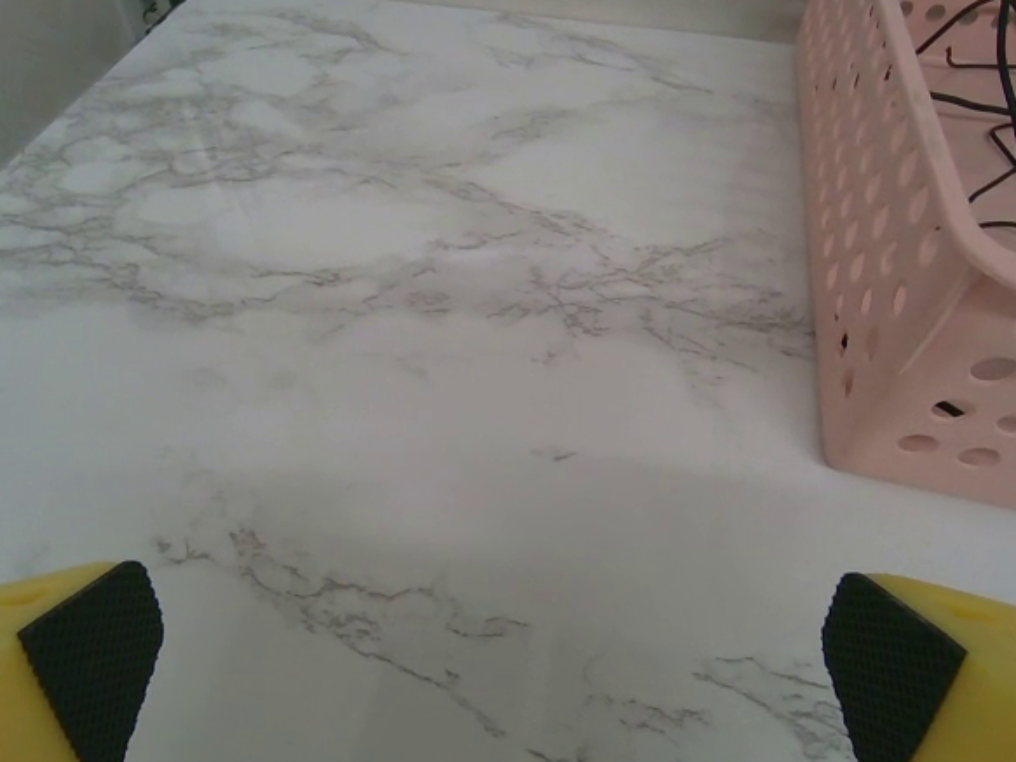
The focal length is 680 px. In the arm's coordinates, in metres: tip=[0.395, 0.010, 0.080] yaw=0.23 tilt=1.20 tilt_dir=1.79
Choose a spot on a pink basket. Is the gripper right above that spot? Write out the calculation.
Pink basket: at (927, 299)
Where the gripper would land: (483, 730)
Gap right in the picture ≈ 0.094 m
Gap up in the picture ≈ 0.072 m
Picture right, in the arm's axes = (cos(yaw), sin(yaw)) = (cos(0.23), sin(0.23)) = (0.974, 0.228)
Picture up, in the arm's axes = (-sin(yaw), cos(yaw)) = (-0.228, 0.974)
Move = gap right × picture right + gap up × picture up = 0.094 × (0.974, 0.228) + 0.072 × (-0.228, 0.974) = (0.075, 0.092) m
Goal = tip + move = (0.395, 0.010) + (0.075, 0.092) = (0.470, 0.102) m
Distance to move = √(0.075² + 0.092²) = 0.119 m
Lined up (within 0.02 m)? 0.119 ≥ 0.02, so no
